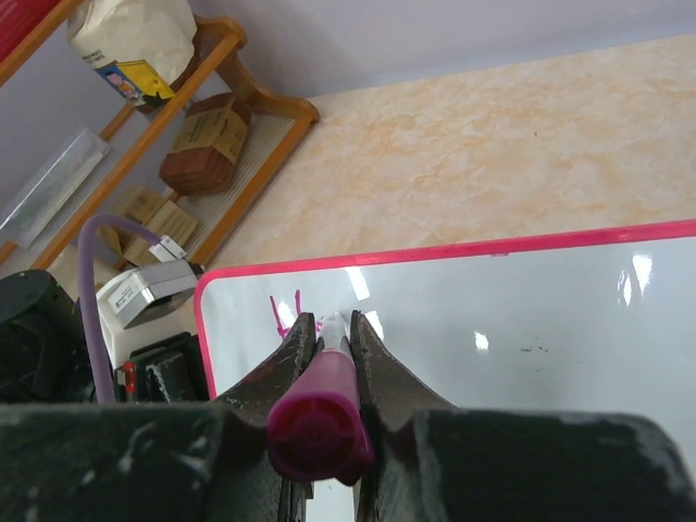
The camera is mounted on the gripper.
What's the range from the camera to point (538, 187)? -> Maybe 40.5 cm.
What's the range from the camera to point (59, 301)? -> Maybe 29.0 cm.
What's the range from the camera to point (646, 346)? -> Maybe 15.0 cm.
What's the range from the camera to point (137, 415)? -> Maybe 3.5 cm.
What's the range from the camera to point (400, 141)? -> Maybe 53.0 cm.
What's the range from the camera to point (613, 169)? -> Maybe 37.7 cm.
